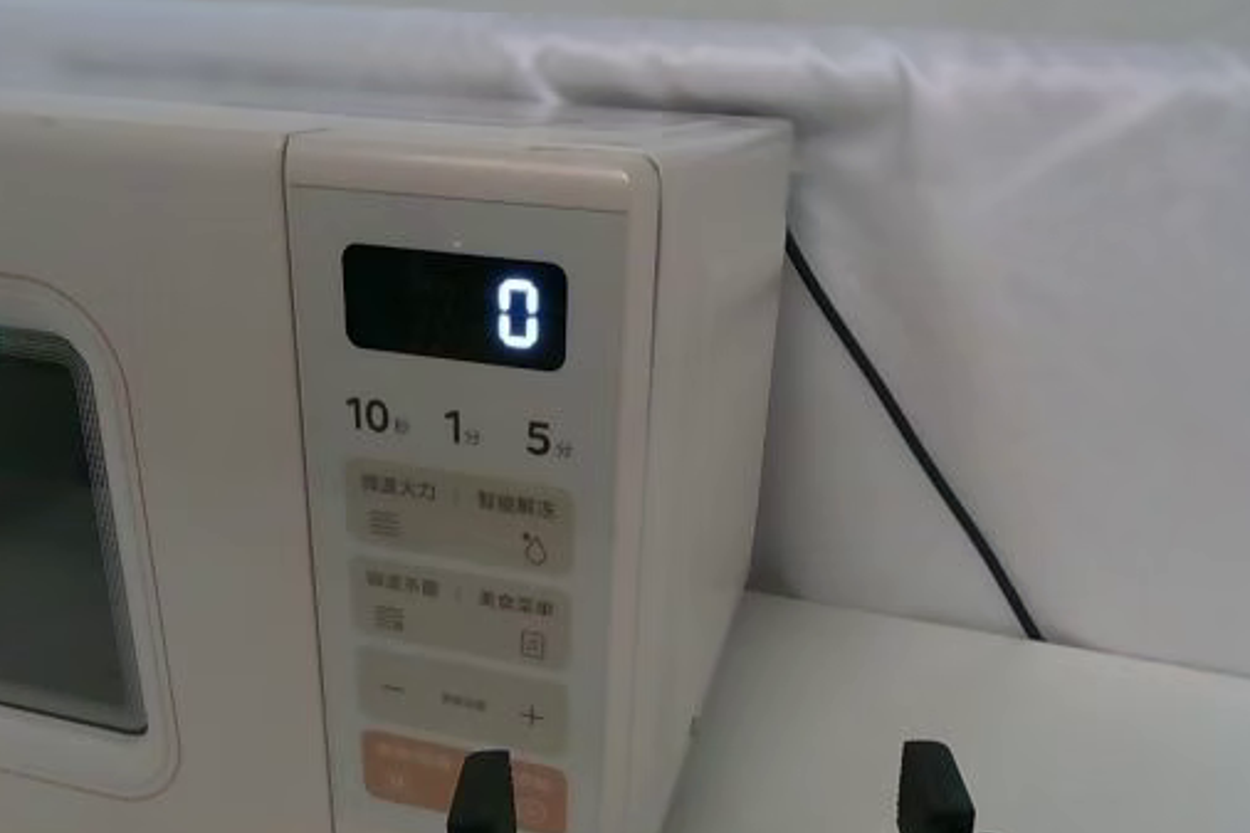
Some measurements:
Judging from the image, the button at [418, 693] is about 2.3 inches long.
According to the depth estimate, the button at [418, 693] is 10.0 inches from the camera.
